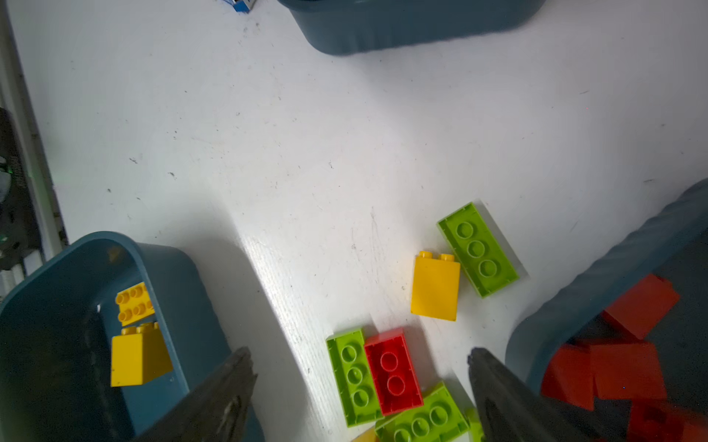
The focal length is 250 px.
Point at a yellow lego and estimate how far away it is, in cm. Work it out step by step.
Pixel: (436, 273)
Edge pixels: (413, 283), (458, 288)
Apparent size = sqrt((458 - 413)**2 + (288 - 283)**2) = 45 px
Actual size ~ 3.1 cm
Distance = focal length * actual size / apparent size = 250 * 3.1 / 45 = 17.2 cm
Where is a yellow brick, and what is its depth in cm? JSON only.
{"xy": [134, 301], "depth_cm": 24.4}
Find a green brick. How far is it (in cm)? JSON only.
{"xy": [433, 422], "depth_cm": 18.5}
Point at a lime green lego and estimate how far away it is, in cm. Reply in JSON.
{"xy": [490, 272], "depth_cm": 19.3}
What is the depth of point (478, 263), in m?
0.196
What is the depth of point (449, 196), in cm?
21.4
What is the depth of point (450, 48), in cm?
22.9
